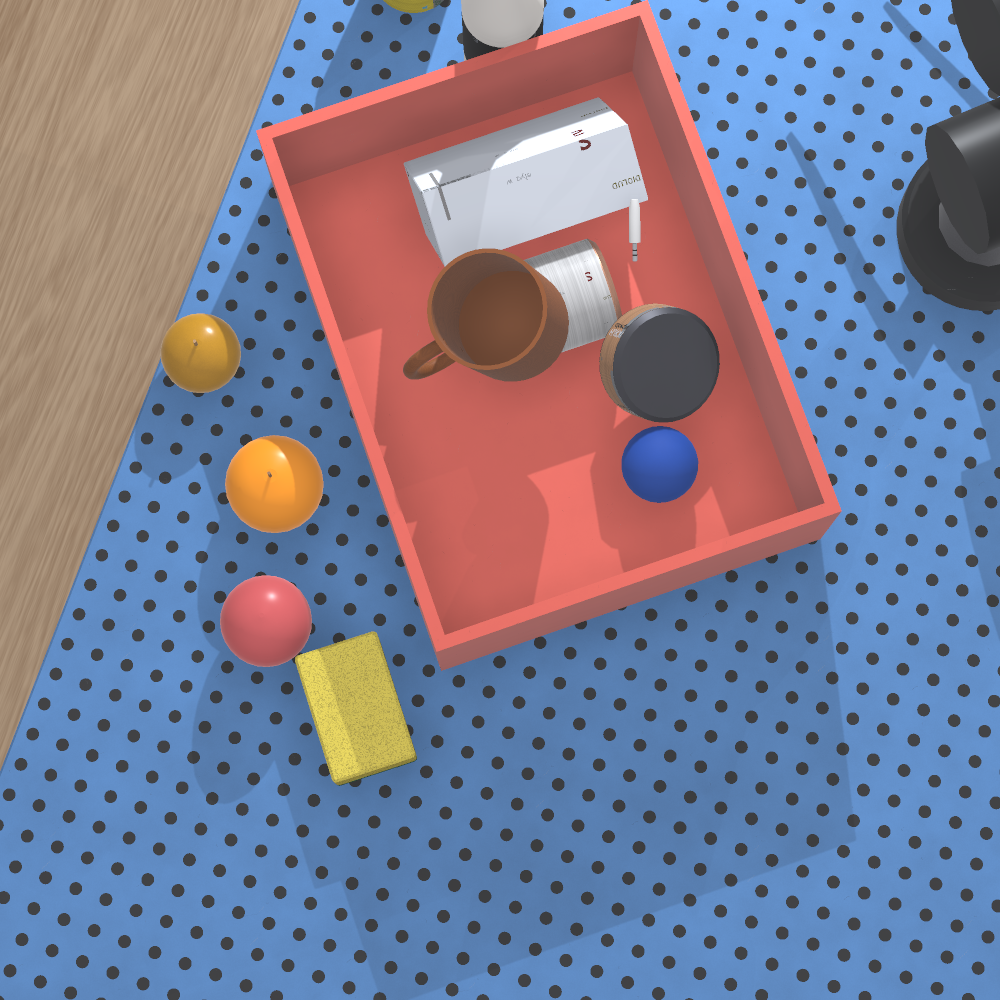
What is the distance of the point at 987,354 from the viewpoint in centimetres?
188.0

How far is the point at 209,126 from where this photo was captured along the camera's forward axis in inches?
110.32

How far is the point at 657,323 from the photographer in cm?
180.3

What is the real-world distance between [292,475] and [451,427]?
138mm

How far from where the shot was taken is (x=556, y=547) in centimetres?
185.2

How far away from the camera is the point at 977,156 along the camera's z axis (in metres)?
1.679

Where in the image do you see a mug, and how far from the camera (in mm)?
(492,319), 1801 mm

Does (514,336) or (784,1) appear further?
(784,1)

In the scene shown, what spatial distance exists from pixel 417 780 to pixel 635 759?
0.161 m

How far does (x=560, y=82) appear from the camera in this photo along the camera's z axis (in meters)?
1.886

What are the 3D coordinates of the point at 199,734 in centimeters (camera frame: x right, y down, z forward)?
(-22.2, 17.3, 183.1)

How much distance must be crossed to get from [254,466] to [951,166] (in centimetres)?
53.9

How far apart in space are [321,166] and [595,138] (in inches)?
8.84

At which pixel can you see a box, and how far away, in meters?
(526, 180), 1.794 meters

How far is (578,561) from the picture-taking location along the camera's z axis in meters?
1.850

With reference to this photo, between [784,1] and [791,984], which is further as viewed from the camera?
[784,1]

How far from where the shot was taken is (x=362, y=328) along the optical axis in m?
1.883

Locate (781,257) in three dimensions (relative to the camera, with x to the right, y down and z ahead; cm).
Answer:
(21.5, -18.5, 189.4)
